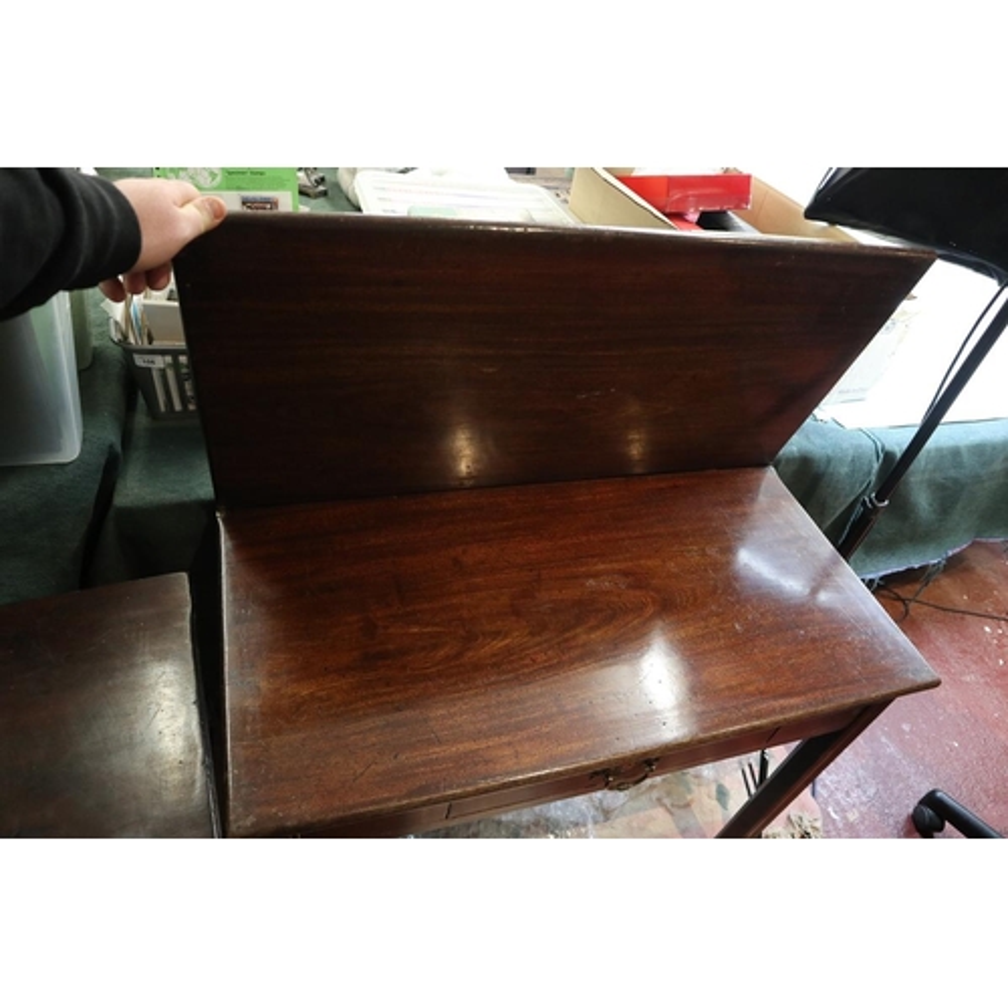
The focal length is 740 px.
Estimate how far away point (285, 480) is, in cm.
73.2
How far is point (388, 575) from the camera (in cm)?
71.3
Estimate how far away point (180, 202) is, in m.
0.548
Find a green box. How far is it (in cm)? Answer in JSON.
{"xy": [242, 184], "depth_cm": 95.8}
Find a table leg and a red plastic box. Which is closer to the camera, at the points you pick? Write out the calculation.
Table leg: at (795, 777), depth ≈ 89.7 cm
Red plastic box: at (692, 192), depth ≈ 114.4 cm
Depths: 89.7 < 114.4
Answer: table leg
